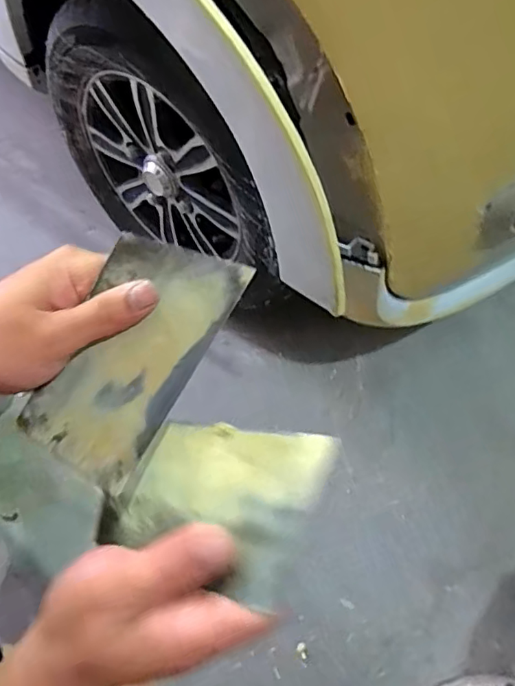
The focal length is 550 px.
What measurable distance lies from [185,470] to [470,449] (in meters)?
0.730

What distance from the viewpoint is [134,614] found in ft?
0.844

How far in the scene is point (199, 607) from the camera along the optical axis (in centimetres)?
25.5

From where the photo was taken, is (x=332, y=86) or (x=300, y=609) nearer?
(x=332, y=86)

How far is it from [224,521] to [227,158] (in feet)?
1.444

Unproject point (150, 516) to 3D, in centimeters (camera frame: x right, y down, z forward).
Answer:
(-5.9, 9.3, 30.3)

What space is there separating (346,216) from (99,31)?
34.8 cm

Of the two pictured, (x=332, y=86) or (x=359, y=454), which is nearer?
(x=332, y=86)

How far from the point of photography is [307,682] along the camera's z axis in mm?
729

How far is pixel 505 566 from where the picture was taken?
82.7cm

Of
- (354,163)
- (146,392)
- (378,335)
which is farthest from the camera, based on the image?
(378,335)

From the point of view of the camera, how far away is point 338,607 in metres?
0.777

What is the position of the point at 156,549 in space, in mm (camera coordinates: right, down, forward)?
(-49, 98, 269)

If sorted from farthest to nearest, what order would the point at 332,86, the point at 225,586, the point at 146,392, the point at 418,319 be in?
the point at 418,319, the point at 332,86, the point at 146,392, the point at 225,586

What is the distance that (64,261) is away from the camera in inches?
11.51

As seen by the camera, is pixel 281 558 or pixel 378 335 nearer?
pixel 281 558

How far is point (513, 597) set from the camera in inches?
31.99

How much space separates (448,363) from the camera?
96.2cm

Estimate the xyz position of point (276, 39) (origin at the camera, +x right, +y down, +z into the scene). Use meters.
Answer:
(0.017, -0.269, 0.461)

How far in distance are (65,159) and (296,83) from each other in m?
0.681

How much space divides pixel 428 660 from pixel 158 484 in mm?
622

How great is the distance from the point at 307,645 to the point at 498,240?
558mm

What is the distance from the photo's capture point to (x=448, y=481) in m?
0.883
